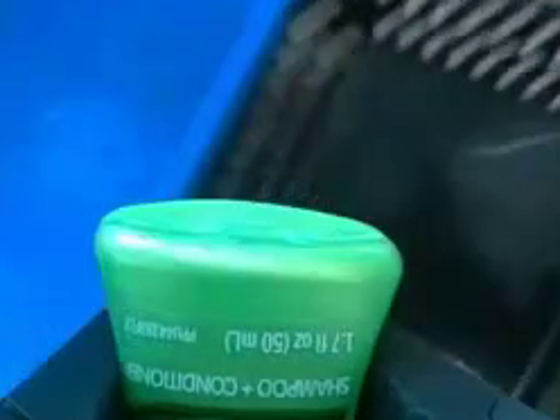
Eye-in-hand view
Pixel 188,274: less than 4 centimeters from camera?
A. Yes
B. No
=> B
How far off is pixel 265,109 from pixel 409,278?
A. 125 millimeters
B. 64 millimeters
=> B
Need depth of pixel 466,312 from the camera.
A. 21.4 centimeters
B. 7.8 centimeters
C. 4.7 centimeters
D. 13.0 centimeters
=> A
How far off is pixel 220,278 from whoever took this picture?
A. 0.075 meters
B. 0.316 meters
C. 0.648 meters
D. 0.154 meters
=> A
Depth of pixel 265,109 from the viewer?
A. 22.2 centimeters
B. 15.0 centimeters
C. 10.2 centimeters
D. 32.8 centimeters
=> A
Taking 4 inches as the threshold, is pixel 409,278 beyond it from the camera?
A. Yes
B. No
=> A
